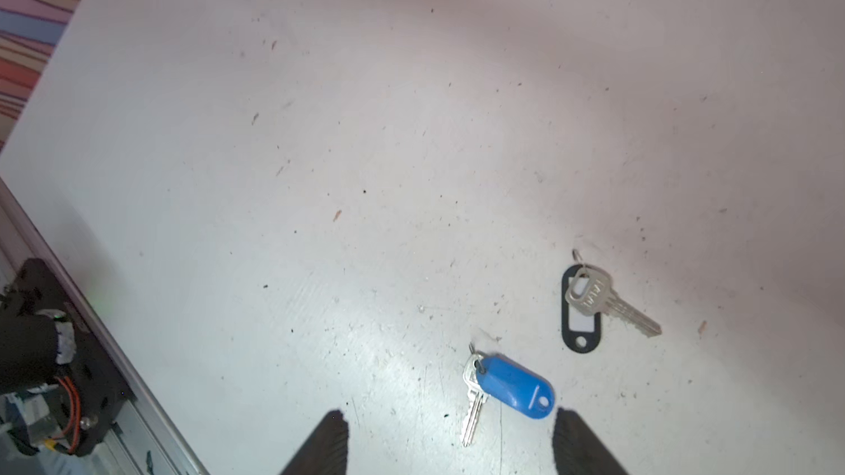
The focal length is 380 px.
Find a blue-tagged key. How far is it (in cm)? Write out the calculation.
Pixel: (509, 383)
Edge pixels: (478, 366), (552, 407)
Apparent size = sqrt((552 - 478)^2 + (407 - 366)^2) = 85 px
Real size: about 4.9 cm
Depth = focal length * real size / apparent size = 380 * 4.9 / 85 = 21.9 cm
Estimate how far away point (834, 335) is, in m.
0.190
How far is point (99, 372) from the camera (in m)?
0.336
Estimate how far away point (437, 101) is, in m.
0.279
